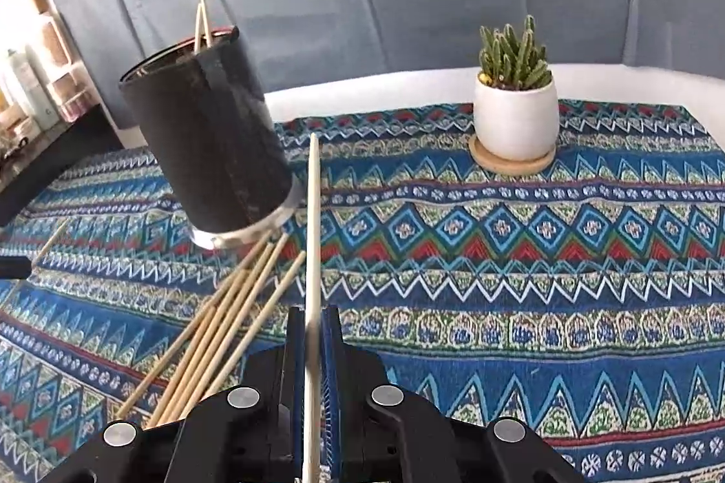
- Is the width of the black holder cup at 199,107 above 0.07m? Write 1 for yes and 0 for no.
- 1
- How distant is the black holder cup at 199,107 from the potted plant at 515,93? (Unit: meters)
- Around 0.235m, point to point.
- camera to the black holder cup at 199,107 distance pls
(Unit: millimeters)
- 272mm or so.
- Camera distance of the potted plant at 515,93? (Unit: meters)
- Depth: 0.259m.
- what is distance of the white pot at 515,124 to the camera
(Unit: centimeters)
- That's 27.5cm.
